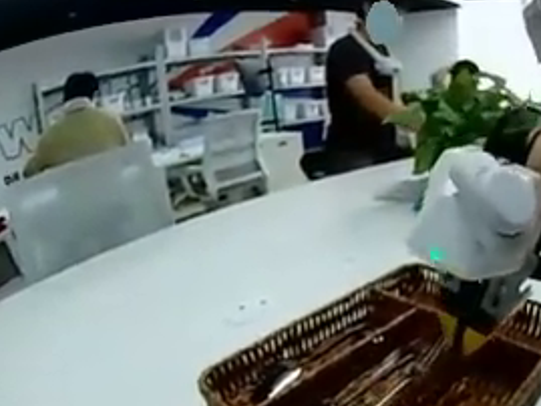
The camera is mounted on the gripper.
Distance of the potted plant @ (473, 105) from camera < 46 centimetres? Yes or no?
no

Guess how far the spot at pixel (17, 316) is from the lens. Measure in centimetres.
78.1

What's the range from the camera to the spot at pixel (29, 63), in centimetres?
447.2

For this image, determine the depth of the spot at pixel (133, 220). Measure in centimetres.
118.0

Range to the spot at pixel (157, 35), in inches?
199.2

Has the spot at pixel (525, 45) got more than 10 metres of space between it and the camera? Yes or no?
no

